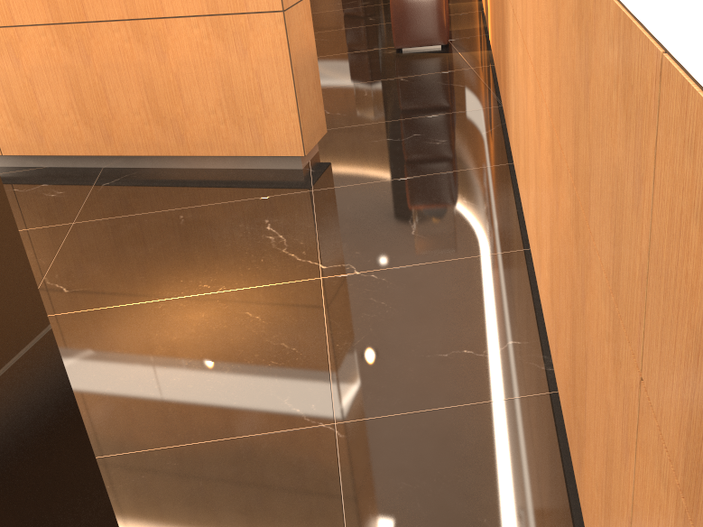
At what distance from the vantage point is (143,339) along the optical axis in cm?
328

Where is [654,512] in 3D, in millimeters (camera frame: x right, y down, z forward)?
(457, 375, 1215)

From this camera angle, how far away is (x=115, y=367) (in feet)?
10.3

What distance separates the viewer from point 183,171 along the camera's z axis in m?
4.93

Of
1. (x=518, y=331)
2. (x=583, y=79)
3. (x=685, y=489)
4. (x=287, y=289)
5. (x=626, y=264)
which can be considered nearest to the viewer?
(x=685, y=489)

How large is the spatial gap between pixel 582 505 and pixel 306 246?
2.07m

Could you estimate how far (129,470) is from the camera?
2.60 m

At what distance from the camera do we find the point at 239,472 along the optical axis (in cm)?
253

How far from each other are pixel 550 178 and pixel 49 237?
114 inches

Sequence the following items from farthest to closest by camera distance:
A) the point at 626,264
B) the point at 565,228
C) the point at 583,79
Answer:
the point at 565,228 > the point at 583,79 > the point at 626,264

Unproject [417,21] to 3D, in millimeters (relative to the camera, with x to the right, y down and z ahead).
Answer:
(558, -2051, 6727)

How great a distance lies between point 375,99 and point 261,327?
9.71 feet

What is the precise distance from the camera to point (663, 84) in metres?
1.02

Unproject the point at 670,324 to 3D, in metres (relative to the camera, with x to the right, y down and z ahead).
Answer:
(0.42, 0.08, 1.06)

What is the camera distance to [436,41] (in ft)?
22.3

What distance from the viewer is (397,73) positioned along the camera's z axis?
6328 mm

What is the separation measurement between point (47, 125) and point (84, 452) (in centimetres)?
381

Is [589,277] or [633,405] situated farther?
[589,277]

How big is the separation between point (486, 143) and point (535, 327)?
198 cm

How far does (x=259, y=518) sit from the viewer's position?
7.72ft

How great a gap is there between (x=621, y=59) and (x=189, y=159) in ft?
13.0

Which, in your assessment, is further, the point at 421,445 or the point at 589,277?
the point at 421,445

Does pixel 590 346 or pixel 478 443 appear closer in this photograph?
pixel 590 346
